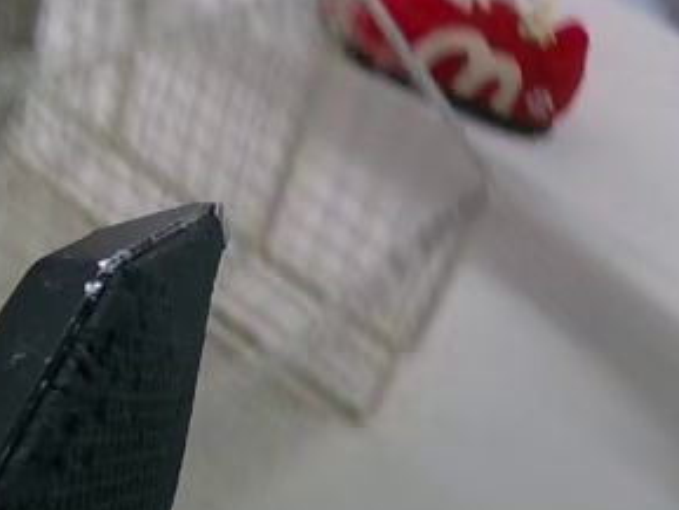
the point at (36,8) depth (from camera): 11.9 inches
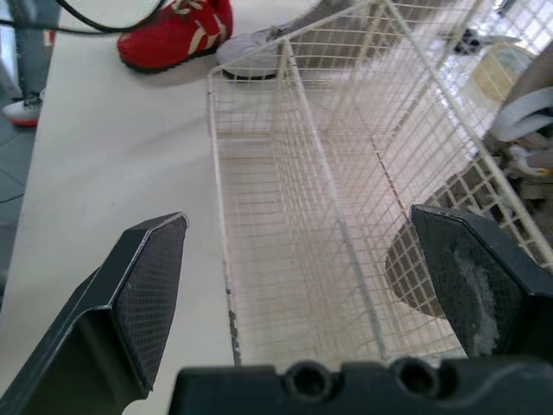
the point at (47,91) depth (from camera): 15.7 inches
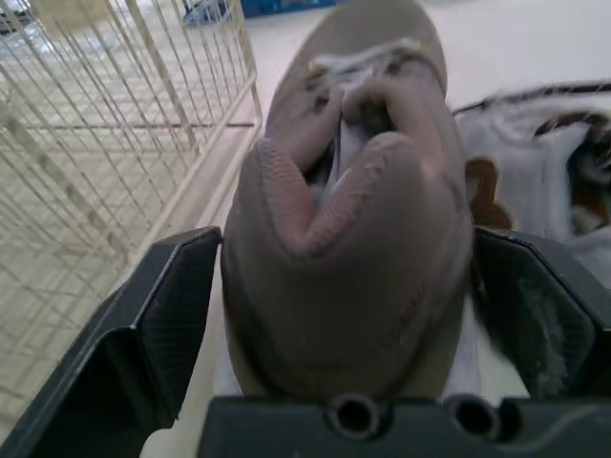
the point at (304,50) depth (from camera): 5.3 inches
